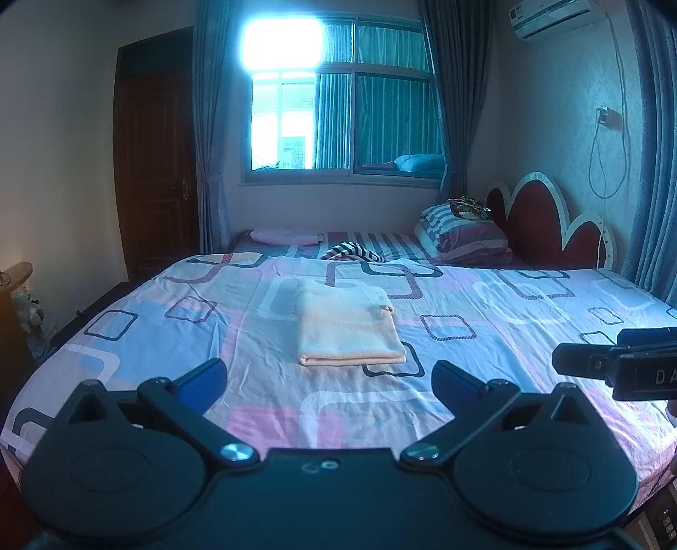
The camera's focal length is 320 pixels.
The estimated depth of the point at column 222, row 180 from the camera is 219 centimeters.
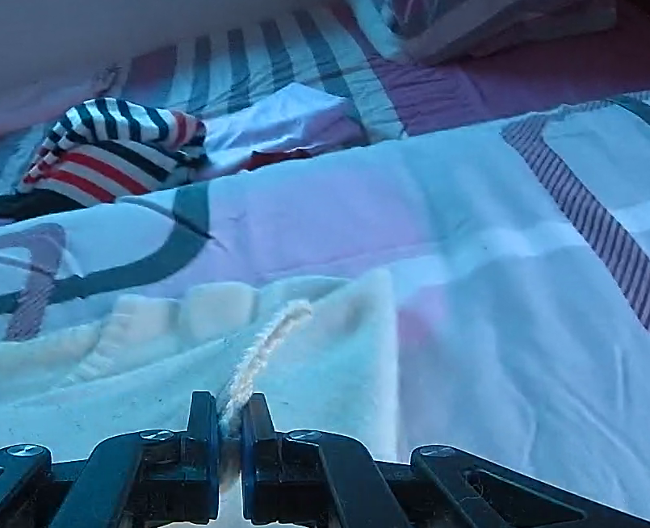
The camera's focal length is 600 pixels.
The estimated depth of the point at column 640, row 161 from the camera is 33 centimeters.
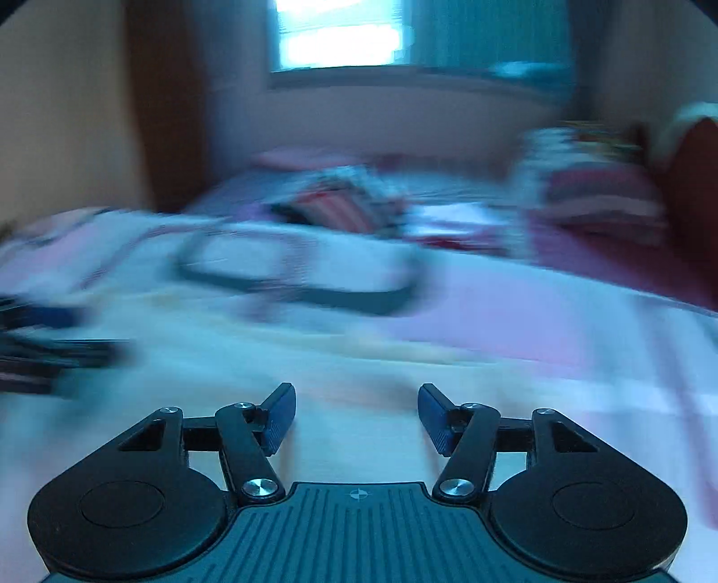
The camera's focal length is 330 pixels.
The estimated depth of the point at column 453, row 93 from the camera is 130 centimeters.
